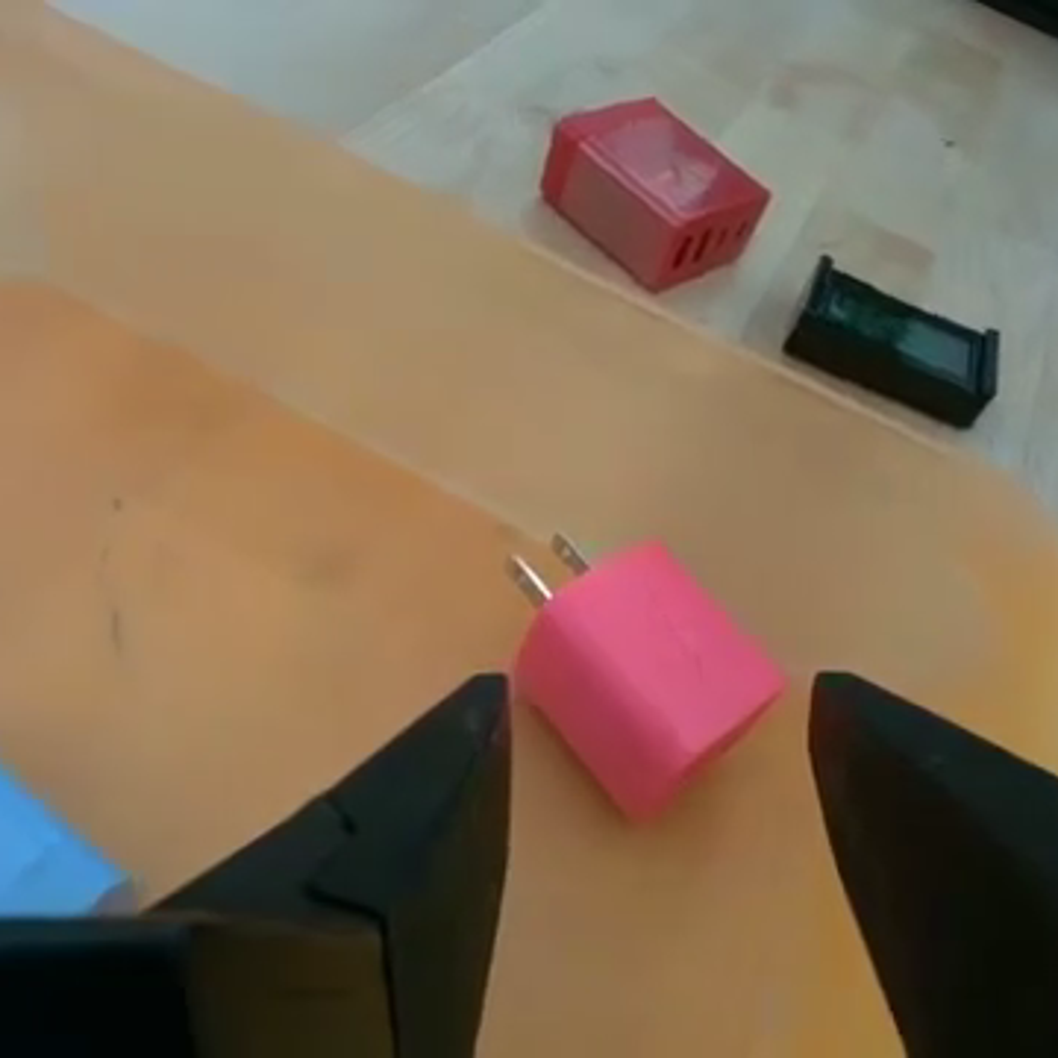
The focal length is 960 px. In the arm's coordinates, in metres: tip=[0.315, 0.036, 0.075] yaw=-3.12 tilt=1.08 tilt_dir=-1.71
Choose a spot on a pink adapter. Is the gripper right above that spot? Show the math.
Pink adapter: pixel (645, 674)
Where the gripper would land: (503, 933)
Offset right in the picture ≈ 0.017 m
Offset up in the picture ≈ 0.036 m
Picture right, in the arm's axes = (cos(yaw), sin(yaw)) = (cos(-3.12), sin(-3.12)) = (-1.000, -0.022)
Picture up, in the arm's axes = (-sin(yaw), cos(yaw)) = (0.022, -1.000)
Move = offset right · picture right + offset up · picture up = 0.017 · (-1.000, -0.022) + 0.036 · (0.022, -1.000) = (-0.016, -0.036) m
Target = tip + move = (0.315, 0.036) + (-0.016, -0.036) = (0.299, 0.000) m
Distance to move = √((-0.016)² + (-0.036)²) = 0.039 m
Lined up (within 0.02 m)? 0.039 ≥ 0.02, so no
